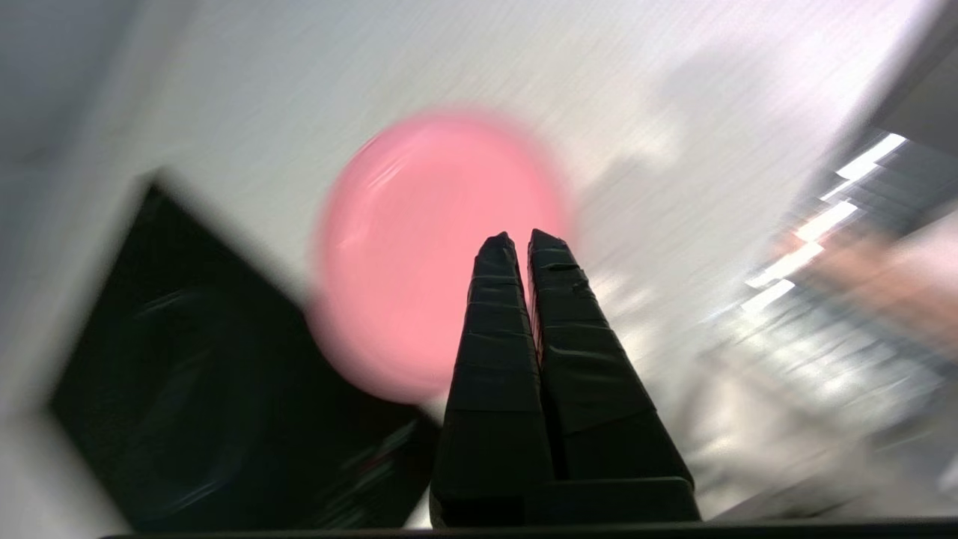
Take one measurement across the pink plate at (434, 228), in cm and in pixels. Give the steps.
Actual span ≈ 22.1 cm
Edge pixels: (331, 362), (514, 127)
Span in the image = sqrt((514 - 331)^2 + (362 - 127)^2) = 298 px
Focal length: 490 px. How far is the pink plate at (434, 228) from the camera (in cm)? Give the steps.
Distance = focal length * actual span / span in the image = 490 * 22.1 / 298 = 36.3 cm
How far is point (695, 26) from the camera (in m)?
0.305
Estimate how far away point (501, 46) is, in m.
0.349
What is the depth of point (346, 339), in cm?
37.0
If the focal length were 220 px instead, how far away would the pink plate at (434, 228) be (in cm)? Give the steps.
Distance = focal length * actual span / span in the image = 220 * 22.1 / 298 = 16.3 cm
